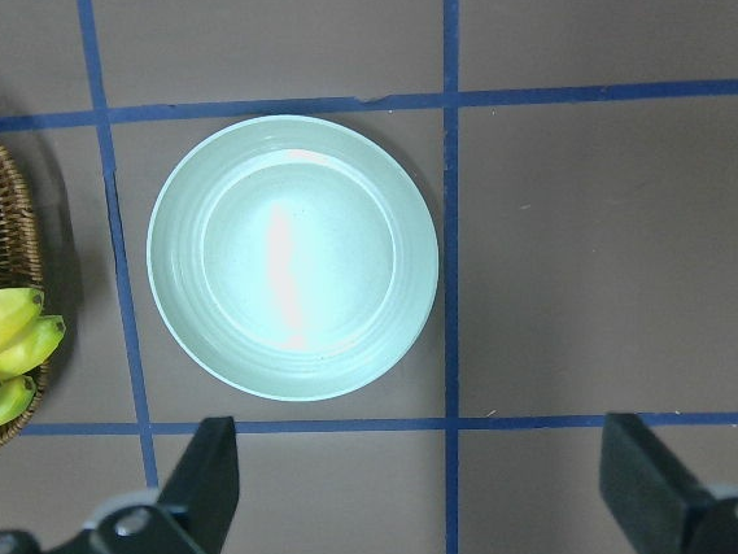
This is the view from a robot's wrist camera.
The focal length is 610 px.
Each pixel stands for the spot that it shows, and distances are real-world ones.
the point at (370, 345) to the point at (340, 13) straight line:
22.4 cm.
the point at (340, 13) distance from viewpoint:
39.4 cm.
the point at (464, 240) distance from the point at (266, 296):
14.6 cm.
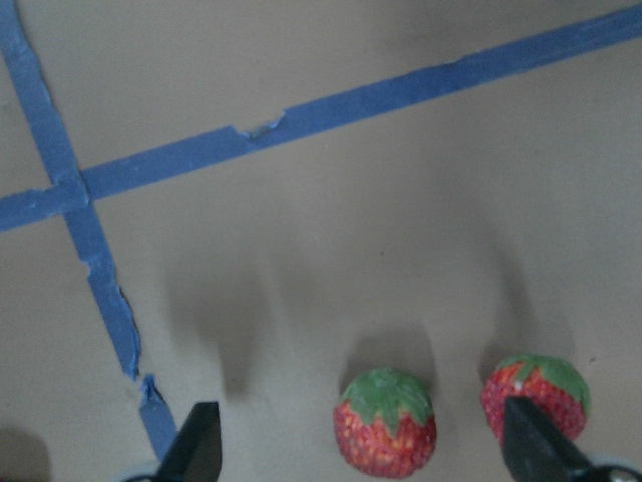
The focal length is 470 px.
the point at (92, 297) to the point at (368, 159) straight line:
10.0 cm.
the point at (255, 254) distance from viewpoint:
15.2 cm.
the point at (600, 165) distance from the point at (458, 177):
4.9 cm.
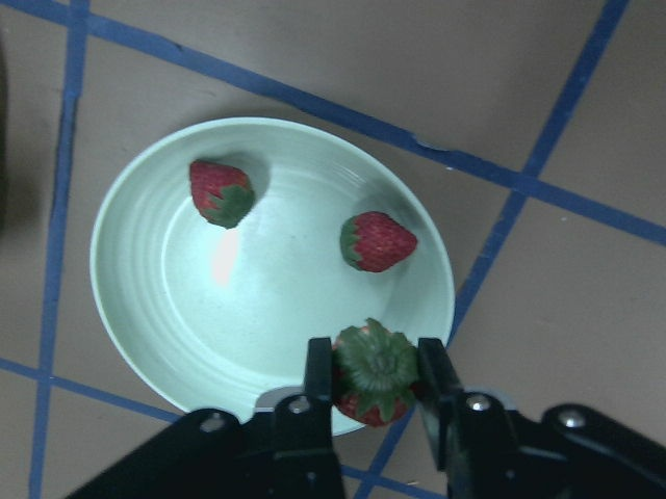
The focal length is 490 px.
the point at (605, 311) to the point at (10, 350) straight line:
38.0 cm.
the point at (578, 102) distance from viewpoint:
23.7 cm.
the point at (447, 425) distance from the point at (47, 265):
27.3 cm.
